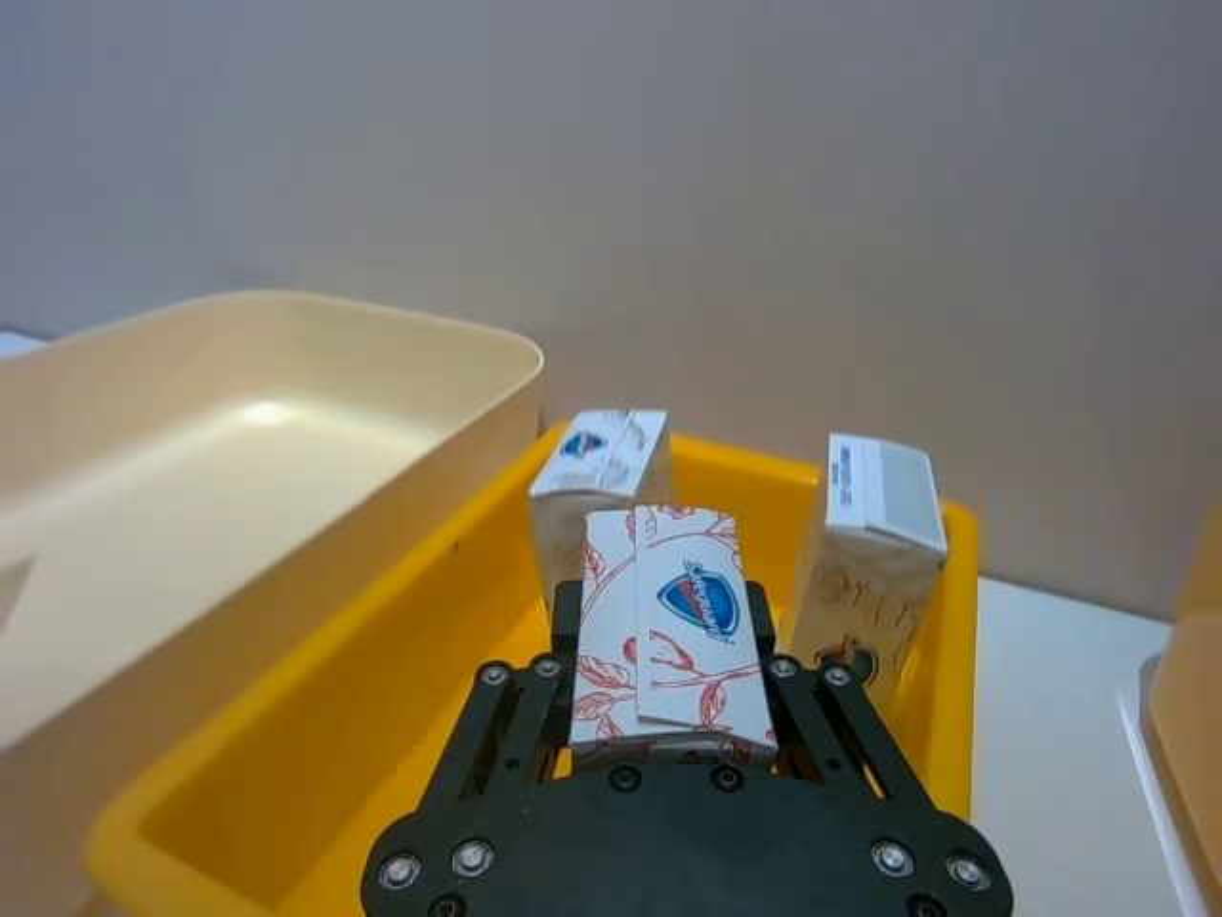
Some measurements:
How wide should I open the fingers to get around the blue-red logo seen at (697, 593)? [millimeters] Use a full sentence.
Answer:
Measured across, the blue-red logo seen at (697, 593) comes to 15 mm.
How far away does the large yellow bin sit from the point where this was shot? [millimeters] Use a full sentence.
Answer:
The large yellow bin is at a depth of 198 mm.
